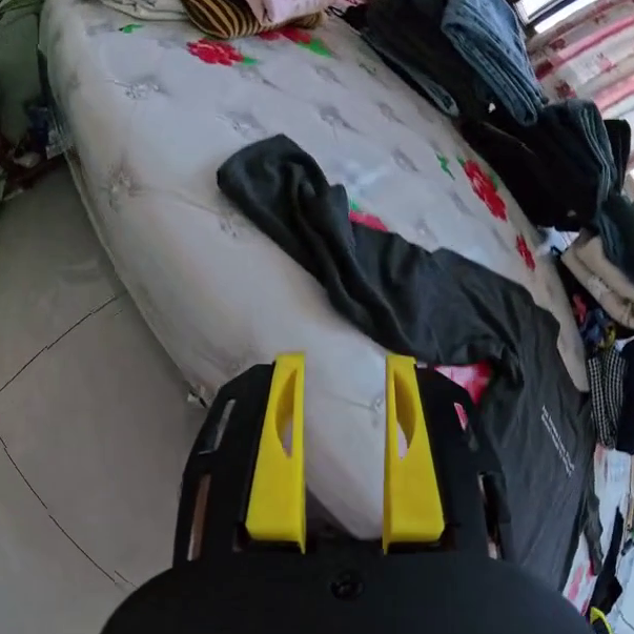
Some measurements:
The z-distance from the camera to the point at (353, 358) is 244 mm.
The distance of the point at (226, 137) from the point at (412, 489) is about 310 mm.
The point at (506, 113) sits 516 mm from the camera.
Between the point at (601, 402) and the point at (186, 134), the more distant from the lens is the point at (601, 402).
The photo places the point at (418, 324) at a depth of 276 mm.
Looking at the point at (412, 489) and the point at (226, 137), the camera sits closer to the point at (412, 489).
